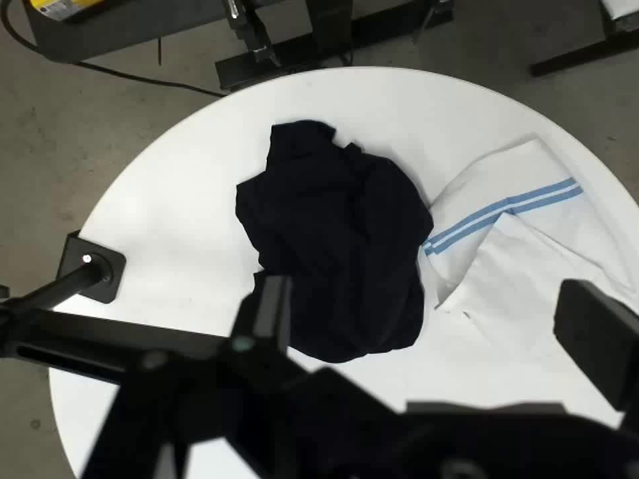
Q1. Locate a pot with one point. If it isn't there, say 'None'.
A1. None

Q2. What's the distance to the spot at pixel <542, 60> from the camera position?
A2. about 1389 mm

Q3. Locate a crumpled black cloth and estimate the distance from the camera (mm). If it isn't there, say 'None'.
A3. <341, 253>, 573 mm

